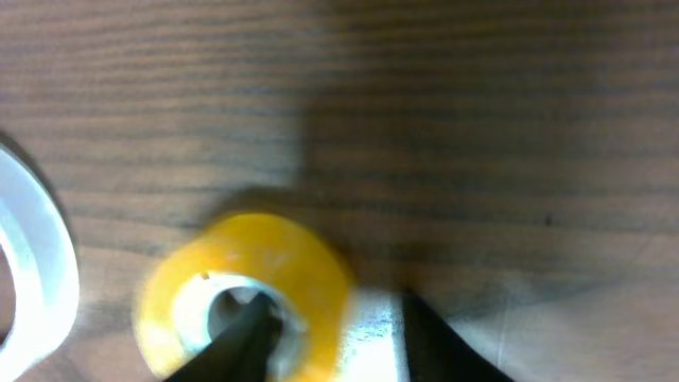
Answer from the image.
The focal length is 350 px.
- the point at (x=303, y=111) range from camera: 9 centimetres
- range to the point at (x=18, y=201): 10 centimetres
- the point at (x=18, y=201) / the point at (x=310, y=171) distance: 9 centimetres
